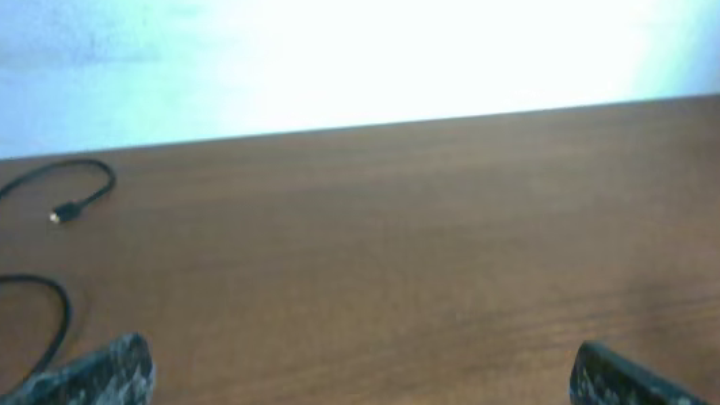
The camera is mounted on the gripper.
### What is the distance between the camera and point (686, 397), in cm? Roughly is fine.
7 centimetres

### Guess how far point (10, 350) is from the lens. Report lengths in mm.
337 millimetres

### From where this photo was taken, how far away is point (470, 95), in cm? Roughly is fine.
67 centimetres

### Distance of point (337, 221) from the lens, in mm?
471 millimetres

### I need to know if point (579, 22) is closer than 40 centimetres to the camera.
nope

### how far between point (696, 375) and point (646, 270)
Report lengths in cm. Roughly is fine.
12 centimetres

